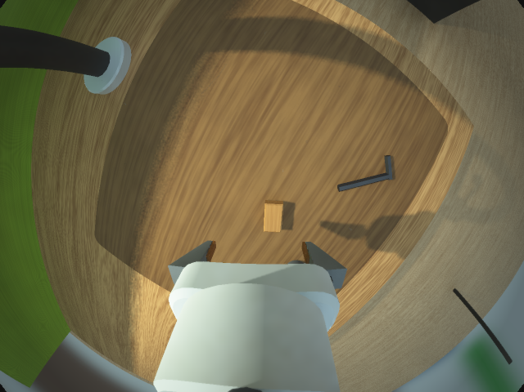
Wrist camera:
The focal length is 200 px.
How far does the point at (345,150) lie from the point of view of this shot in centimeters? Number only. 22.4
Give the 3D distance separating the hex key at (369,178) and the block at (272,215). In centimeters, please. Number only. 13.0
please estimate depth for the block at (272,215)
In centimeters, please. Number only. 23.8
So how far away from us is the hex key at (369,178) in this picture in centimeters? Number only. 22.5
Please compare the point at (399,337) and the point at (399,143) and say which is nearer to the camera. point at (399,143)
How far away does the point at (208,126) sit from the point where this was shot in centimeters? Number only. 22.3
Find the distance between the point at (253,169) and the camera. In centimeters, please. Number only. 23.7
